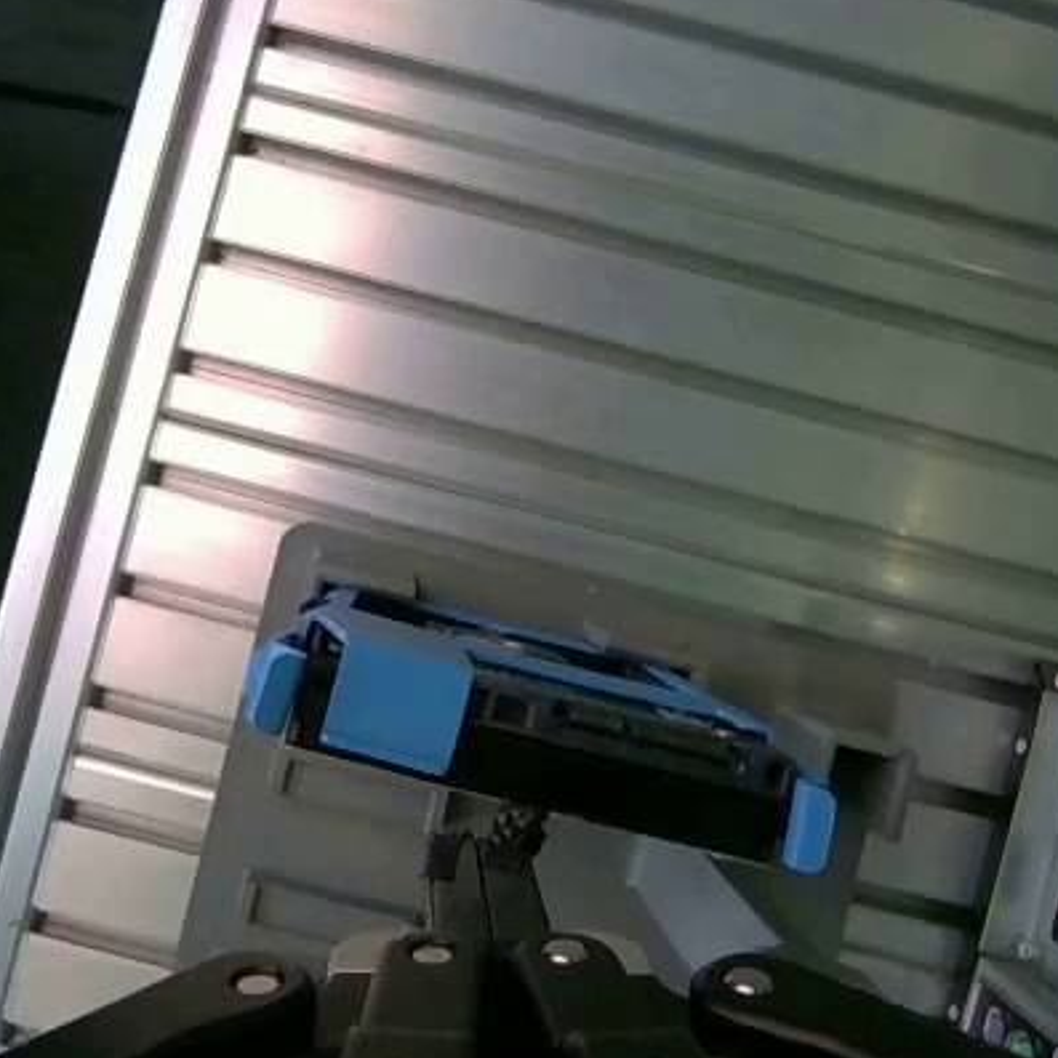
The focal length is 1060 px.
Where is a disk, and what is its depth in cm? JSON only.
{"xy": [547, 731], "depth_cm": 21.0}
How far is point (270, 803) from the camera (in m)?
0.352
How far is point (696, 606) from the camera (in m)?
0.367
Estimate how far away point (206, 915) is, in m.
0.351
